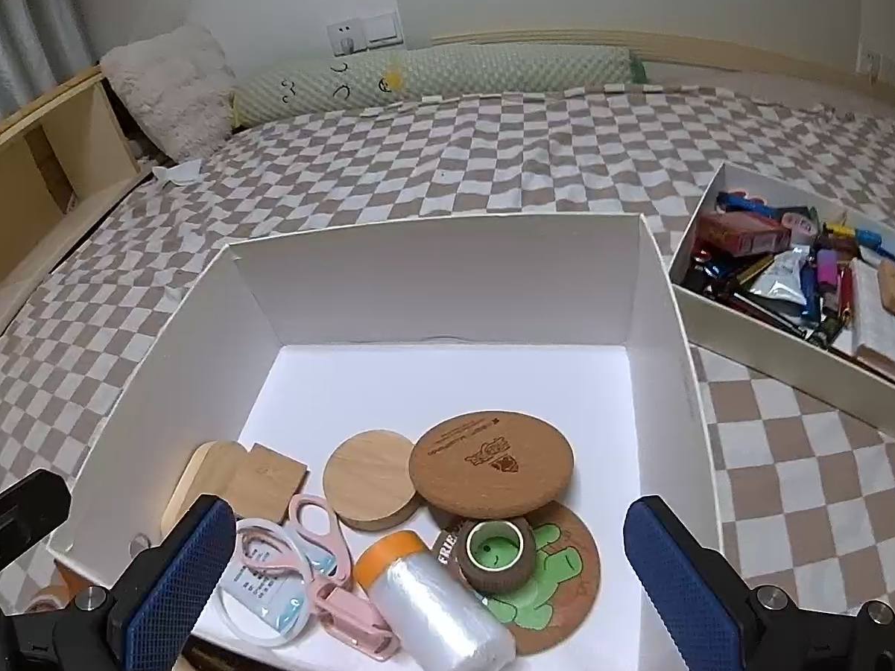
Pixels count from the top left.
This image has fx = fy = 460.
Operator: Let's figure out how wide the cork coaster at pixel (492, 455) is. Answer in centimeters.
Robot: Approx. 9.7 centimeters
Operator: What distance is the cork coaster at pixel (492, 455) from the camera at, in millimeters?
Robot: Approx. 265 millimeters
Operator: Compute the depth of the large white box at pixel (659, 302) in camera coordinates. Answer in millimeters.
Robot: Approx. 222 millimeters
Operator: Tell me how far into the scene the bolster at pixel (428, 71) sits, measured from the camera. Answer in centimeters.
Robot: Approx. 79.0 centimeters
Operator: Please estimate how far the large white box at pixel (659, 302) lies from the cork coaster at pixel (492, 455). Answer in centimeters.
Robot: Approx. 12.9 centimeters
